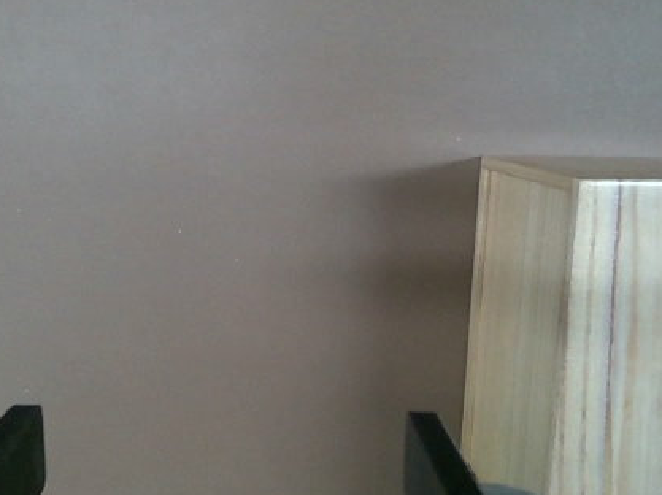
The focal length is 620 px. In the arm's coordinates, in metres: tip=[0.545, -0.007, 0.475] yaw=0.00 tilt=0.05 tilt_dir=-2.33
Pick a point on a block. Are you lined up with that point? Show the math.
Block: at (616, 397)
Going straight down, the gripper lands at: (268, 219)
Offset right in the image: about 0.253 m
Offset up in the image: about -0.106 m
Image right, in the arm's axes = (cos(yaw), sin(yaw)) = (cos(0.00), sin(0.00)) = (1.000, 0.000)
Image up, in the arm's axes = (-sin(yaw), cos(yaw)) = (0.000, 1.000)
Move = offset right * image right + offset up * image up = 0.253 * (1.000, 0.000) + (-0.106) * (0.000, 1.000) = (0.253, -0.106) m
New position = tip + move = (0.545, -0.007) + (0.253, -0.106) = (0.798, -0.113) m
Distance to move = sqrt(0.253^2 + (-0.106)^2) = 0.274 m
Lined up (within 0.02 m)? 0.274 >= 0.02, so no
